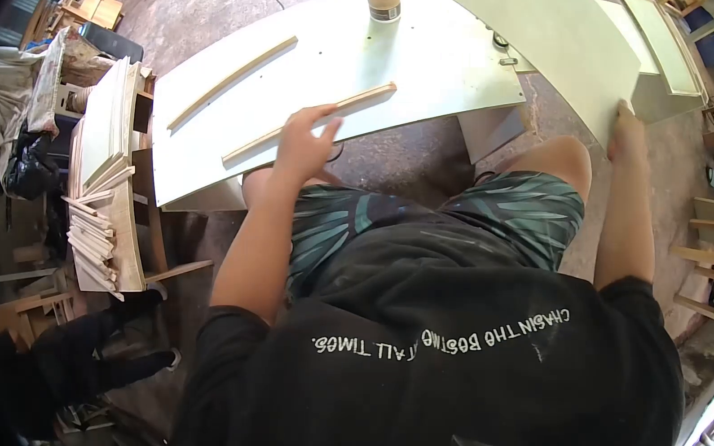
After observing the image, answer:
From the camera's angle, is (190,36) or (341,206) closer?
(341,206)

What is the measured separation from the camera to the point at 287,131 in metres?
0.403

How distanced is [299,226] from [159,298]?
138.8cm

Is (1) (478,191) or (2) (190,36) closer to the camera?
(1) (478,191)

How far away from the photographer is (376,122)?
19.84 inches

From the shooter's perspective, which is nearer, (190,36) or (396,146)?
(396,146)

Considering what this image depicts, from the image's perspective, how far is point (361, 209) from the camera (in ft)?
1.603

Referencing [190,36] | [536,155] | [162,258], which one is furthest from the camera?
[190,36]

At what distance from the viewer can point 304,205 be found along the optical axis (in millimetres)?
501

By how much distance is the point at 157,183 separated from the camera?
618 millimetres

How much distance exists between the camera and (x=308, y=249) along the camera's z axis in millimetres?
474

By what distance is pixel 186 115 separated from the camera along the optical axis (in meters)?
0.589

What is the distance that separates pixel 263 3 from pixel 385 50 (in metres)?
1.131

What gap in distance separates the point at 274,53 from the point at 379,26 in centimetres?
24.6

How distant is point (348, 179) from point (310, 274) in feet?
2.109

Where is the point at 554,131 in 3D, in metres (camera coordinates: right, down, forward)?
(0.808, -0.379, 0.879)

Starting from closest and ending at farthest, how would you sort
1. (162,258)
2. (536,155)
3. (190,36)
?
(536,155) → (162,258) → (190,36)

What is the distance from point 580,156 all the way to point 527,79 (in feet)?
2.378

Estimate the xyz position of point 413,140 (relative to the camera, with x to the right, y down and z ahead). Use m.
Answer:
(0.210, -0.310, 0.987)

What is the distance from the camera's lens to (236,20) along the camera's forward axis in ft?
3.564

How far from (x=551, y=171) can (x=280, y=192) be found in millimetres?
483

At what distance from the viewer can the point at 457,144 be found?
0.969 m

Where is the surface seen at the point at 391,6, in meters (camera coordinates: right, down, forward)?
(0.061, -0.436, 0.428)
